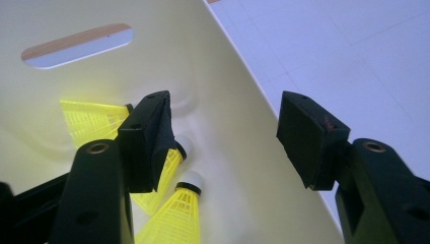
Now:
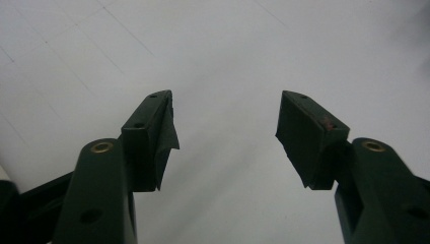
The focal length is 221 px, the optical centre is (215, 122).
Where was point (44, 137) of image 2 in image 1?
[246, 155]
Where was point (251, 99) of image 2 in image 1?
hidden
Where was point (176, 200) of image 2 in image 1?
[324, 222]
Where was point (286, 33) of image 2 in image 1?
[409, 124]
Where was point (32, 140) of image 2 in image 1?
[239, 155]
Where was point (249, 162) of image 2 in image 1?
hidden
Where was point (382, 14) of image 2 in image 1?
out of view
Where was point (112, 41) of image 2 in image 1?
hidden
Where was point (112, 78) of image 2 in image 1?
hidden
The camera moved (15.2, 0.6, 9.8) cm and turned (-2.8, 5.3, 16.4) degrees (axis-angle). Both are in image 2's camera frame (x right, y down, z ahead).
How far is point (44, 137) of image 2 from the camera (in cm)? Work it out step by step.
Same point in image 1: (246, 155)
Lens distortion: small
Corrected for the turn = (246, 155) rotated by (2.8, -5.3, -16.4) degrees = (232, 137)
Disparity in x = 232 − 44 = 188 px
Pixels from centre = 232 − 215 = 17 px
Depth = (focal length × move right − pixels from centre × move ahead) / disparity = (221 × 15.2 − 17 × 9.8) / 188 = (3359.2 − 166.6) / 188 = 3192.6 / 188 = 17.0 cm
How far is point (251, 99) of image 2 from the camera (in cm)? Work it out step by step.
Same point in image 1: hidden, so can't triangulate
Depth by eye ≈ 19.3 cm
